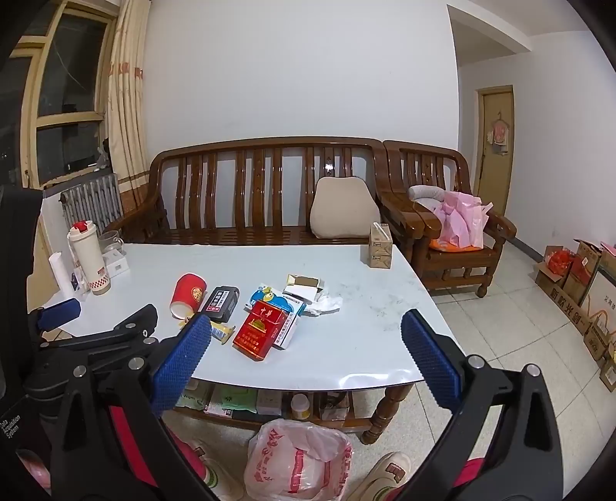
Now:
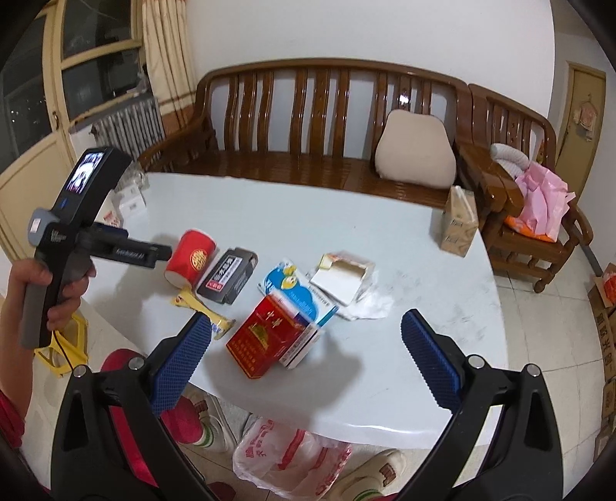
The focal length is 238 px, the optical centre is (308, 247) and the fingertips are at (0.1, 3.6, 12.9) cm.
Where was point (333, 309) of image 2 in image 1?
[303, 304]
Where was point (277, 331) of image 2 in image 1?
[270, 318]
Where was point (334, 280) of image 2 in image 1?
[299, 288]
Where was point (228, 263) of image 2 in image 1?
[219, 295]
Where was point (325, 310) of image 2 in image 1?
[298, 306]
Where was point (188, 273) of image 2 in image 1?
[191, 303]
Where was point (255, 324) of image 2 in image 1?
[252, 320]
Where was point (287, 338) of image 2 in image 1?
[277, 321]
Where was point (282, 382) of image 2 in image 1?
[280, 358]
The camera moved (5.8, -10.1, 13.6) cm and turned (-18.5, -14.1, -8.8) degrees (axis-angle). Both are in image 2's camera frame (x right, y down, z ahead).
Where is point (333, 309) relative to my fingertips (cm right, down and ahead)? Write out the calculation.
Same point in image 1: (303, 304)
Lens distortion: small
With the camera's turn undone = (303, 304) rotated by (18.5, 14.1, 8.8) degrees = (359, 229)
Parallax in y = 229 - 309 = -80 px
Pixels from centre = 229 - 247 = -18 px
Depth = (focal length * move down - pixels from centre * move ahead) / parallax = (238 * (-10.1) - (-18) * 13.6) / (-80) = (-2403.8 - (-244.8)) / (-80) = -2159 / (-80) = 27.0 cm
Right of the camera ~ 2.9 cm
Down from the camera ~ 7.3 cm
Offset = (right, down, depth) - fingertips = (2.9, 7.3, 27.0) - (0.1, 3.6, 12.9) = (2.8, 3.7, 14.1) cm
Would closing now pinch that exact spot? no
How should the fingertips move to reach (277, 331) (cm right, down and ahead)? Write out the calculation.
Same point in image 1: (270, 318)
Lens distortion: small
With the camera's turn undone = (270, 318) rotated by (18.5, 14.1, 8.8) degrees = (325, 237)
Parallax in y = 237 - 331 = -94 px
Pixels from centre = 237 - 247 = -10 px
Depth = (focal length * move down - pixels from centre * move ahead) / parallax = (238 * (-10.1) - (-10) * 13.6) / (-94) = (-2403.8 - (-136)) / (-94) = -2267.8 / (-94) = 24.1 cm
Right of the camera ~ -3.3 cm
Down from the camera ~ 9.0 cm
Offset = (right, down, depth) - fingertips = (-3.3, 9.0, 24.1) - (0.1, 3.6, 12.9) = (-3.4, 5.4, 11.2) cm
Would closing now pinch that exact spot? no
